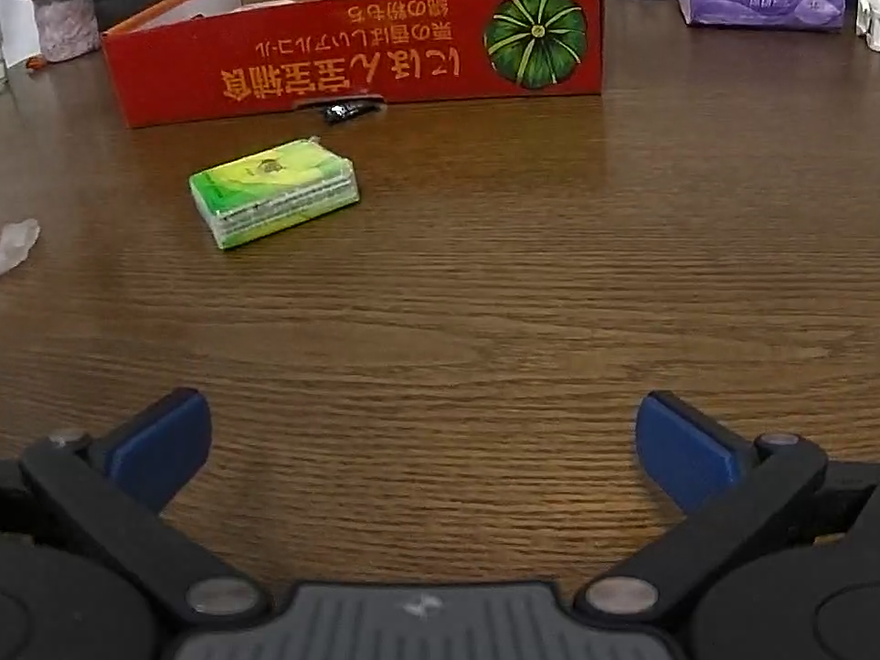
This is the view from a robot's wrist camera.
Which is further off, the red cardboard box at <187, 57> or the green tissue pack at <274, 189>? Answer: The red cardboard box.
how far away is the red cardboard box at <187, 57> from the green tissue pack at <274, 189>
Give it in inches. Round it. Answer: Around 7 in.
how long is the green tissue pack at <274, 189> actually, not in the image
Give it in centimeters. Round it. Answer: Around 7 cm.
